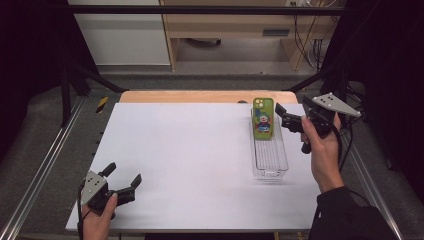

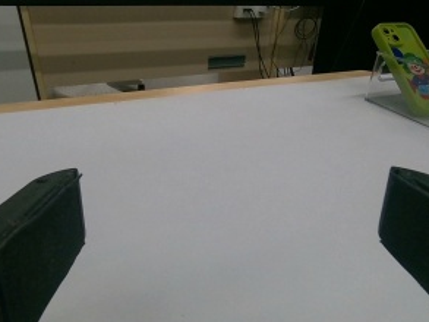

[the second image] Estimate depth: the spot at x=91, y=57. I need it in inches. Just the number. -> 53.7
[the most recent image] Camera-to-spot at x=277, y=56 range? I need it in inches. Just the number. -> 69.8
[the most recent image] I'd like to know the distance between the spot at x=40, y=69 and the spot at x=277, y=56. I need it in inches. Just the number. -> 47.1
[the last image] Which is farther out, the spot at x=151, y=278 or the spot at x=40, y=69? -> spot at x=40, y=69
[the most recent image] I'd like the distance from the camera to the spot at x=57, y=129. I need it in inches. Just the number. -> 14.1
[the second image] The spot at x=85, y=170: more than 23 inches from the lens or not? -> no
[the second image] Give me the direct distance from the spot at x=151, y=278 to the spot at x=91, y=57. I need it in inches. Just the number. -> 54.3
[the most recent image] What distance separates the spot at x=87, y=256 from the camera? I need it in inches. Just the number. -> 8.1
